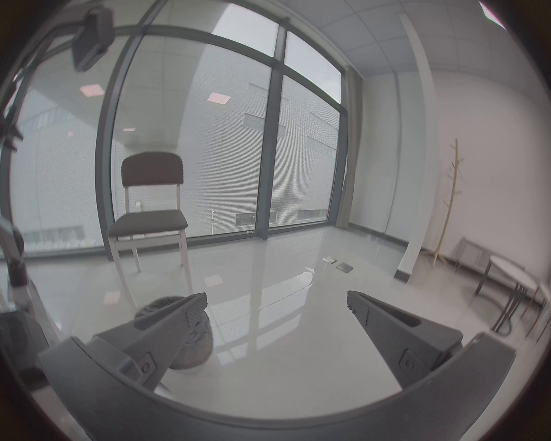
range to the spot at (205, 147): 1.2m.
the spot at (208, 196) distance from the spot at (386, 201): 2.5m.
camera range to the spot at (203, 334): 0.3m.
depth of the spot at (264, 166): 1.5m.
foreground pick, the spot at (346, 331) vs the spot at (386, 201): The spot at (346, 331).
